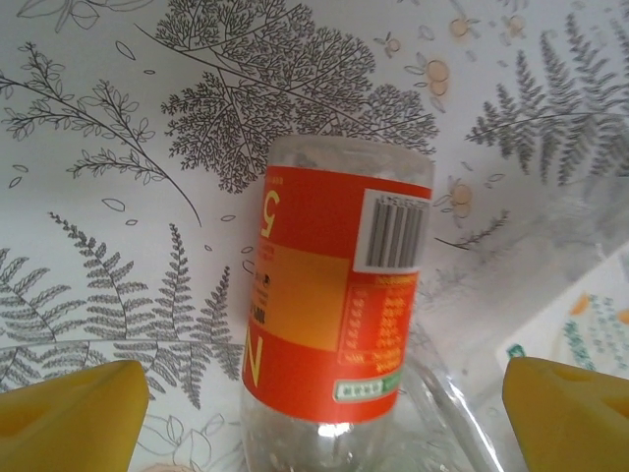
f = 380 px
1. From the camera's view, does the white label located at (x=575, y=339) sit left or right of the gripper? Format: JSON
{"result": "right"}
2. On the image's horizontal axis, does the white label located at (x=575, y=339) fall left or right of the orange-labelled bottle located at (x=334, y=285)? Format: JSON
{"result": "right"}
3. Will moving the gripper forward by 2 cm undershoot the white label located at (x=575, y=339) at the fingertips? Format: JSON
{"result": true}
